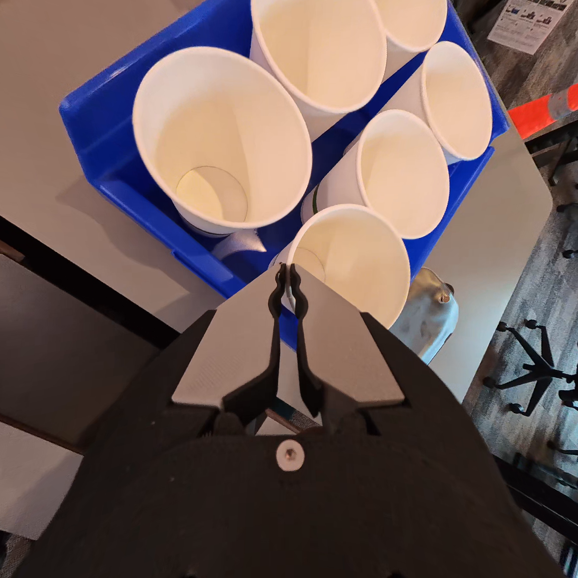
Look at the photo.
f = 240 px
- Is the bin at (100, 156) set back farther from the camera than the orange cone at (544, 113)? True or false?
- False
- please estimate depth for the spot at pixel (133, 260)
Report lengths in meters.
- The spot at pixel (133, 260) sits about 0.205 meters away.
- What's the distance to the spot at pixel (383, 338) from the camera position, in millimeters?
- That's 83 millimeters.
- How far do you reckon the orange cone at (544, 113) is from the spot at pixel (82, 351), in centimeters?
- roughly 188.9 centimeters
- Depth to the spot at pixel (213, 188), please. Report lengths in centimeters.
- It's roughly 21.9 centimeters from the lens.
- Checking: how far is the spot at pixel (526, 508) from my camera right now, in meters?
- 1.082 meters, roughly.
